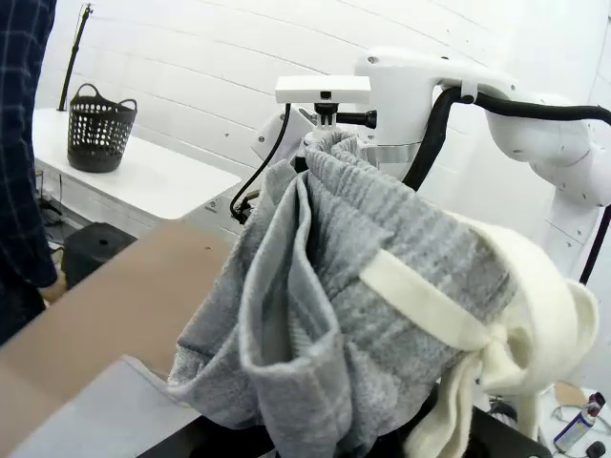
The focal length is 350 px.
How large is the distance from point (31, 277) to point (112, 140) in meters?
0.59

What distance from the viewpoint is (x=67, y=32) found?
144.0 cm

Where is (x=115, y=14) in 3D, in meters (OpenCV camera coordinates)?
(-1.030, -1.193, 1.414)

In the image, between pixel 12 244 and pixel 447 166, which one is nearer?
pixel 12 244

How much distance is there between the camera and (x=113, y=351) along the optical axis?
0.42 metres

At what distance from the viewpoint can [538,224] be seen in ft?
5.17

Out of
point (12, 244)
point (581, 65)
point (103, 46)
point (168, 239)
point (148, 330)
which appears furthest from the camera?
point (103, 46)

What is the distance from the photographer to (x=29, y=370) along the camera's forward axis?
0.32m

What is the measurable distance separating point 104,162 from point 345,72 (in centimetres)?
110.4

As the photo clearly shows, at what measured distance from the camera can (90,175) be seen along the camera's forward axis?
2.862 feet

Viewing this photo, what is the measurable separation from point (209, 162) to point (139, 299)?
121.4 centimetres

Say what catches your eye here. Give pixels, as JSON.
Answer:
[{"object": "bunched waistband", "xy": [382, 285]}]

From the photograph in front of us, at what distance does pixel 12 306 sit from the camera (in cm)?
36.7

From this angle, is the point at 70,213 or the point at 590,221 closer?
the point at 590,221

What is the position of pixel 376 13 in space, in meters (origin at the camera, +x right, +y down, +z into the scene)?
(0.334, -1.019, 1.356)

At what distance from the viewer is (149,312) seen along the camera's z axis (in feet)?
1.71

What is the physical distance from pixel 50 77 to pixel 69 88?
194 millimetres

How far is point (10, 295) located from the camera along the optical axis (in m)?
0.36
